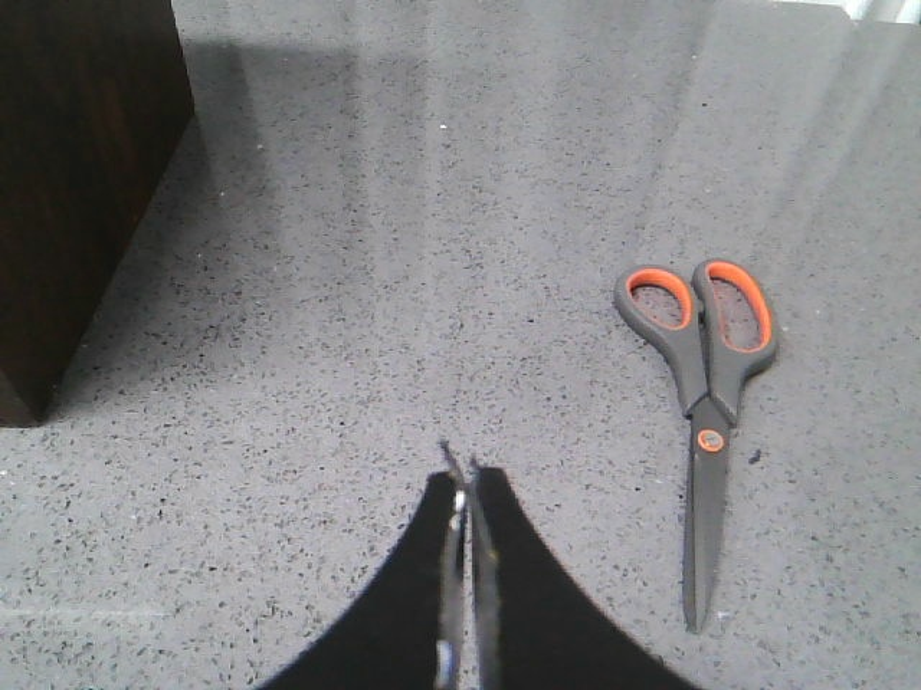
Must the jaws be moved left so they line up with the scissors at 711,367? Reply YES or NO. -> NO
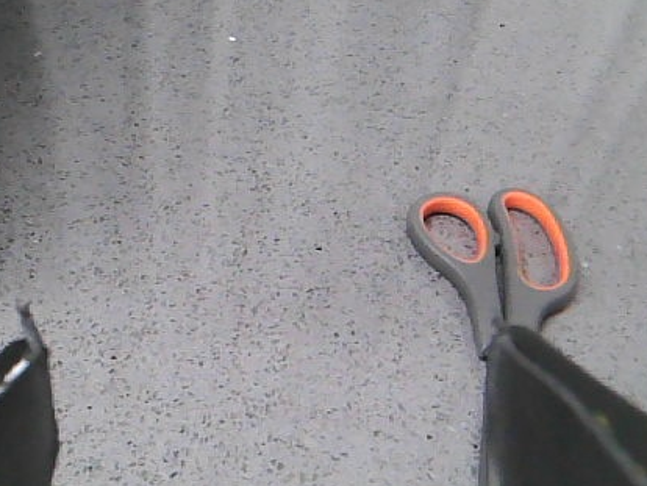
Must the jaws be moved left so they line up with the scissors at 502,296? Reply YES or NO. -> NO
